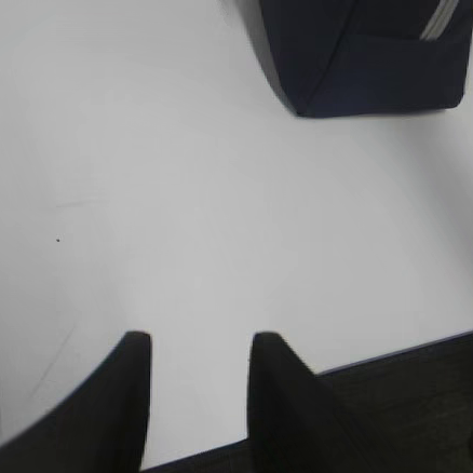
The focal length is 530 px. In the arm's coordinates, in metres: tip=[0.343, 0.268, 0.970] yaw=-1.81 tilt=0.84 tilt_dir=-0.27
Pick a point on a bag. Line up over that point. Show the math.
Bag: at (349, 56)
Spot straight below the gripper: (187, 461)
Error right in the picture ~ 0.109 m
Error up in the picture ~ 0.260 m
Picture right, in the arm's axes = (cos(yaw), sin(yaw)) = (cos(-1.81), sin(-1.81)) = (-0.237, -0.972)
Picture up, in the arm's axes = (-sin(yaw), cos(yaw)) = (0.972, -0.237)
Move = error right * picture right + error up * picture up = 0.109 * (-0.237, -0.972) + 0.260 * (0.972, -0.237) = (0.227, -0.168) m
New position = tip + move = (0.343, 0.268) + (0.227, -0.168) = (0.570, 0.100) m
Distance to move = sqrt(0.227**2 + (-0.168)**2) = 0.282 m
Lined up to begin with (within 0.02 m)? 0.282 >= 0.02, so no
